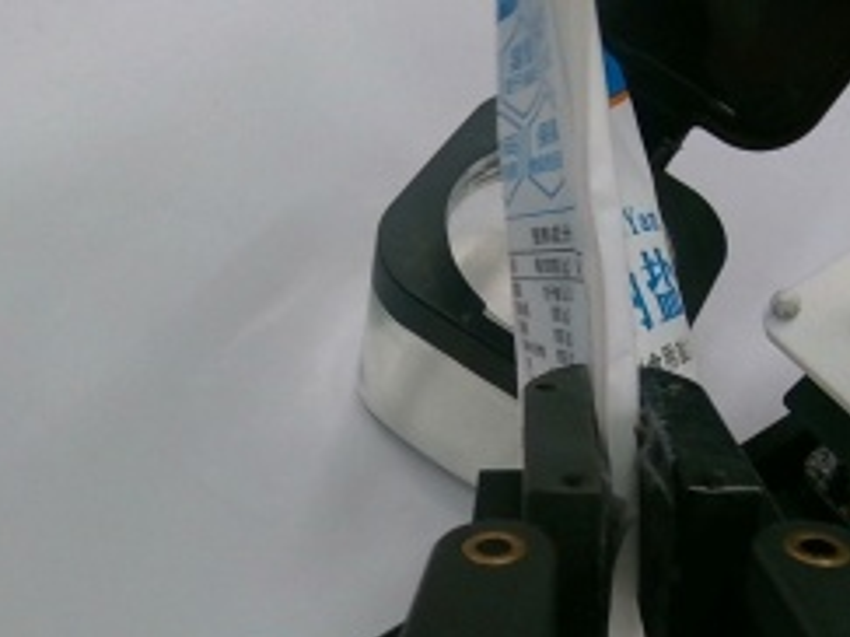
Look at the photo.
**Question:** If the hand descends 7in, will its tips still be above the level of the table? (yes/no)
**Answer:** No

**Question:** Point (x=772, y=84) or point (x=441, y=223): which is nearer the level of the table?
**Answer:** Point (x=441, y=223) is lower.

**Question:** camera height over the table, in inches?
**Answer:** The camera is at 8.8in.

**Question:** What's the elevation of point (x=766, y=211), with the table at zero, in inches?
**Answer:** It's 0.0in up.

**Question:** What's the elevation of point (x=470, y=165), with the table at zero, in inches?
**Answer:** It's 3.2in up.

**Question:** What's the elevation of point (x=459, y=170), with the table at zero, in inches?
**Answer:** Its height is 3.2in.

